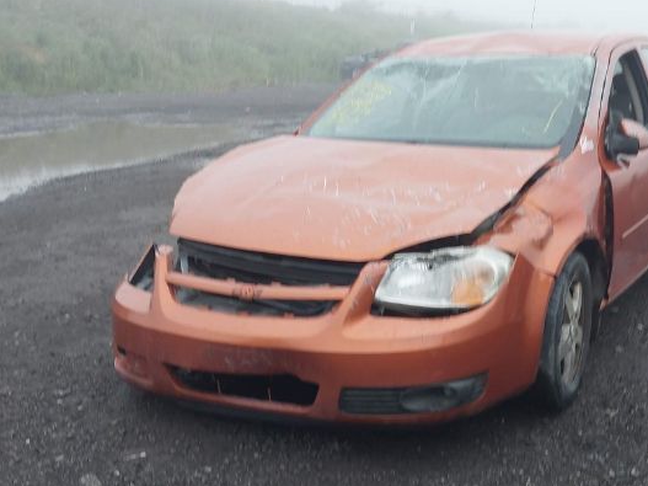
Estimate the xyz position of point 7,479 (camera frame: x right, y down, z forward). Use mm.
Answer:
(-1173, 881, 3390)

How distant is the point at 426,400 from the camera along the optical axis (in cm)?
330

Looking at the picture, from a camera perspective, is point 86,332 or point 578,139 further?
point 86,332

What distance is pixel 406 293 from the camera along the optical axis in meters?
3.29

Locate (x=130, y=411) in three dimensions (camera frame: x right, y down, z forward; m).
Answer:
(-0.84, 0.74, 3.94)

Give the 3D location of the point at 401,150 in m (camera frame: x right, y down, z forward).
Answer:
(0.37, -0.44, 4.26)

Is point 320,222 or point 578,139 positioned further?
point 578,139

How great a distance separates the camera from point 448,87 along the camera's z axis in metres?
4.77

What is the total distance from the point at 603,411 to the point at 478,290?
1032 mm

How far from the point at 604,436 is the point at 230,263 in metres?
1.70

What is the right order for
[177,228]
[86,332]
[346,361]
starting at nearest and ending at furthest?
1. [346,361]
2. [177,228]
3. [86,332]

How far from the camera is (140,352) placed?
3626 millimetres

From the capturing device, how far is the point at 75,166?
1148cm

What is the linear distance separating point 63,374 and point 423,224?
80.3 inches

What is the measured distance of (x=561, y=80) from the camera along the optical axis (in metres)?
4.53

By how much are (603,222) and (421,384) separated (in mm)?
1442

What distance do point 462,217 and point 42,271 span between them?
377 centimetres

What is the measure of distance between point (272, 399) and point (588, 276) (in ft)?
5.12

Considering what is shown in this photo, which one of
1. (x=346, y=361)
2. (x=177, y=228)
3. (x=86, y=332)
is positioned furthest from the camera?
(x=86, y=332)

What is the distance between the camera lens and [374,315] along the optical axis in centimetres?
328

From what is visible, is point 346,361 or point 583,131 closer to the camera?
point 346,361

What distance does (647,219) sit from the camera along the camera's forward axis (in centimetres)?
476

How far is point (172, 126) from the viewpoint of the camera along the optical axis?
54.5 ft
